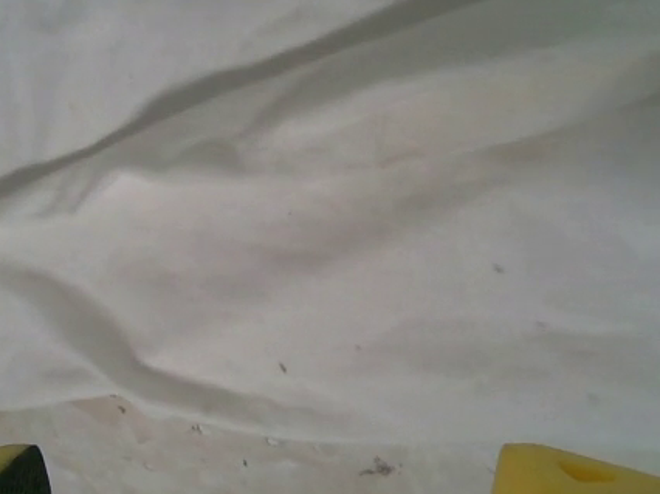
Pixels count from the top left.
Less than 7 cm between the lens and the spot at (x=290, y=89)? Answer: No.
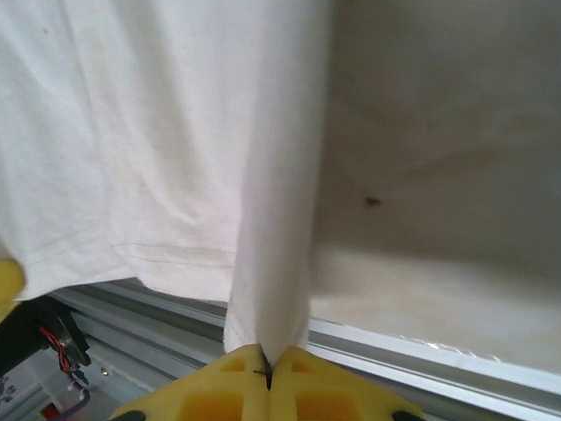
Less than 8 cm between the lens and the spot at (x=439, y=408)? Answer: No.
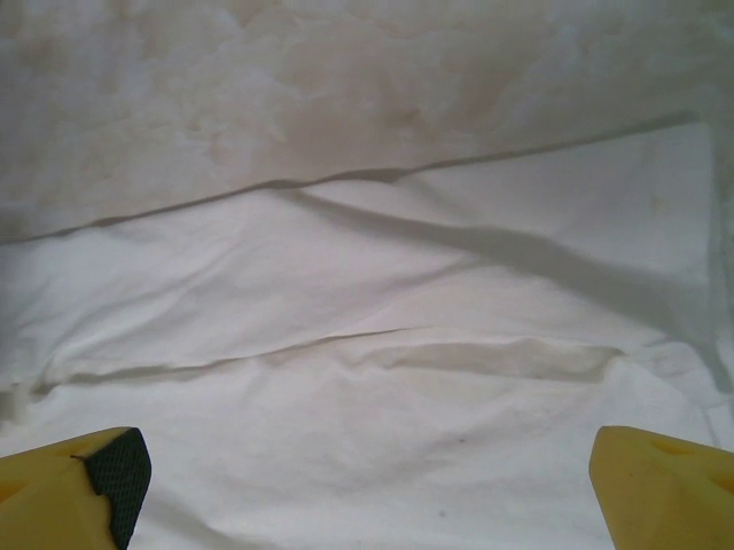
Less than 10 cm between the lens and the spot at (x=509, y=289)? Answer: No.
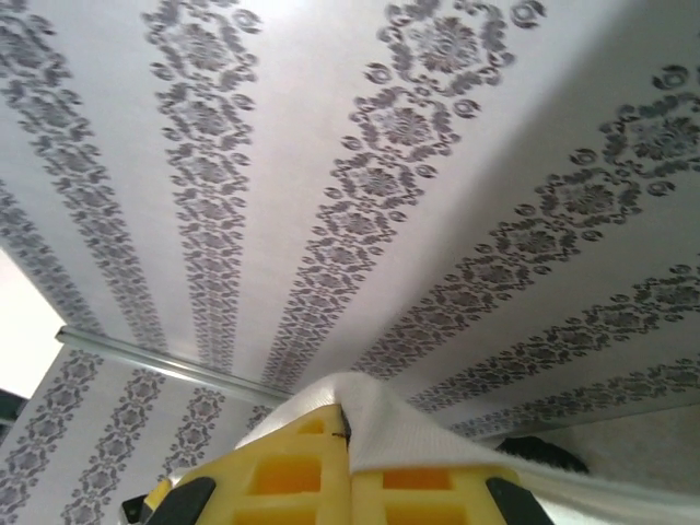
Less than 87 cm between the lens and the spot at (x=220, y=323)? Answer: Yes.
